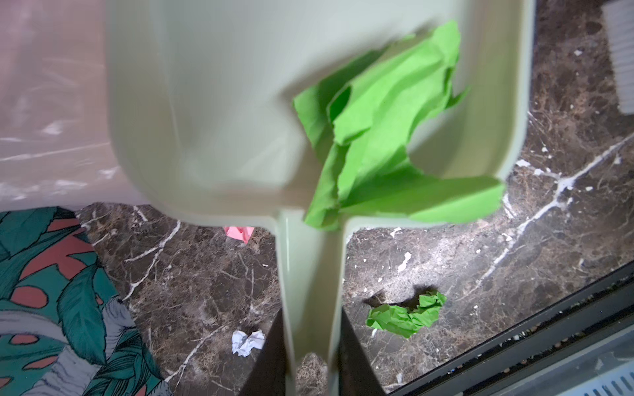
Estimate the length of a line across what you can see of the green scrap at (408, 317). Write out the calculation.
Physical size ≈ 9.6 cm
Edge pixels: (372, 327), (440, 309)
Apparent size = √((440 − 372)² + (327 − 309)²) = 70 px
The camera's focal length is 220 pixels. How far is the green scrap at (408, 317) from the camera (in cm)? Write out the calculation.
Distance from the camera = focal length × physical size ÷ apparent size = 220 × 9.6 ÷ 70 = 30.2 cm
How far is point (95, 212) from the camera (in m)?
0.438
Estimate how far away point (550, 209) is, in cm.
28.5
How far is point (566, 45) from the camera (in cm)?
27.7
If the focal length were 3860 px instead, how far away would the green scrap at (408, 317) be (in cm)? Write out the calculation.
Distance from the camera = focal length × physical size ÷ apparent size = 3860 × 9.6 ÷ 70 = 529.4 cm
